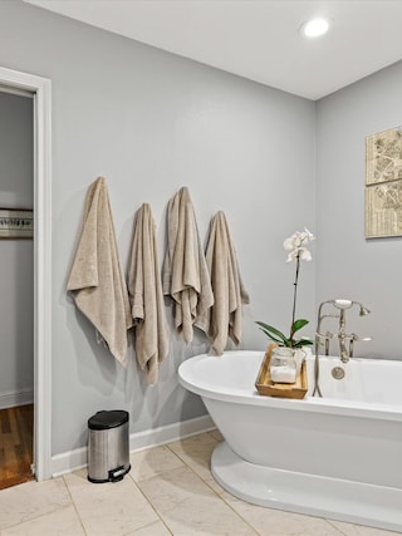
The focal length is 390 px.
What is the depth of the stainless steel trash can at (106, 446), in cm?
202.9
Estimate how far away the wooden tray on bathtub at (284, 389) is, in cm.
174.6
